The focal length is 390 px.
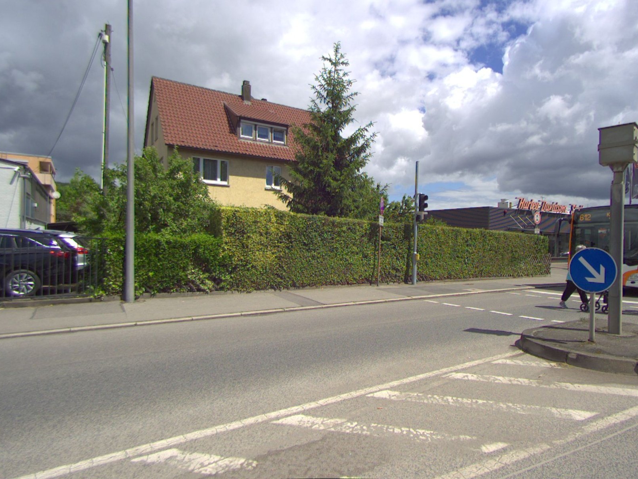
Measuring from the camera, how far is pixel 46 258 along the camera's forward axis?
895cm

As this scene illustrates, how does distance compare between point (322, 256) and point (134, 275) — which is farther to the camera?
point (322, 256)

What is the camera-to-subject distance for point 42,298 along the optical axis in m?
8.38

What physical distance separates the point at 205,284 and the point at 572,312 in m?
8.72

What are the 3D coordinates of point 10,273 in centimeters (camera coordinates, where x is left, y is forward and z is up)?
(670, 877, -71)

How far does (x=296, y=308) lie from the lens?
8.73m

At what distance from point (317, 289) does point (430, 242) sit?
5534 mm

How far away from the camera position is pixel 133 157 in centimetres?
1006

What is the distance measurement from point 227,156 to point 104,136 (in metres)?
13.6

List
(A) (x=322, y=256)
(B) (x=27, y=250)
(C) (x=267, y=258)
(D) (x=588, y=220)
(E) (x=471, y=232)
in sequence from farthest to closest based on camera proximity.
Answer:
(E) (x=471, y=232) > (D) (x=588, y=220) > (A) (x=322, y=256) > (C) (x=267, y=258) > (B) (x=27, y=250)

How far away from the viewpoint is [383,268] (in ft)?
44.2

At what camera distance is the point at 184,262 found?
9867mm

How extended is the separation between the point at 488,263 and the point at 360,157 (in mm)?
7144

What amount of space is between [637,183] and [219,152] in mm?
29981

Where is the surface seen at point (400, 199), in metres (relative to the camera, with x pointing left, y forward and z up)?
(-5.52, 26.44, 2.60)

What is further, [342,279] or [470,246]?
[470,246]

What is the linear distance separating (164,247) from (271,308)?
3.06 meters

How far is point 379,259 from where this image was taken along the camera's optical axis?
43.6 ft

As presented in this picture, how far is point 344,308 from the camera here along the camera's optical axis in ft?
29.3

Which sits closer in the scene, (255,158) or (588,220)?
(588,220)

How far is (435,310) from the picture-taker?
27.9 feet

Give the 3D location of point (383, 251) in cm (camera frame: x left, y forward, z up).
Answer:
(-224, 1342, -41)

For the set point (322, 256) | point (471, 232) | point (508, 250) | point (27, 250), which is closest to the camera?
point (27, 250)
